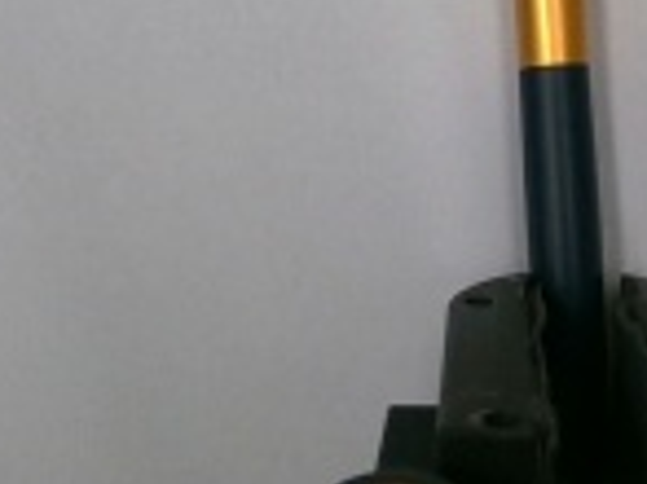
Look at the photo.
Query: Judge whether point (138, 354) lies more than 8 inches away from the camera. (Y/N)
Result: N
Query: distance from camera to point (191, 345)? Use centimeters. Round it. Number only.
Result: 12
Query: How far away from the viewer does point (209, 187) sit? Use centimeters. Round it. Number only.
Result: 11
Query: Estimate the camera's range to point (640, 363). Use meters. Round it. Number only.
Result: 0.08
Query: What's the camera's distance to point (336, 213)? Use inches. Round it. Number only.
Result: 4
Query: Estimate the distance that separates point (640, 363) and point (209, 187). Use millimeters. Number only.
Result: 56
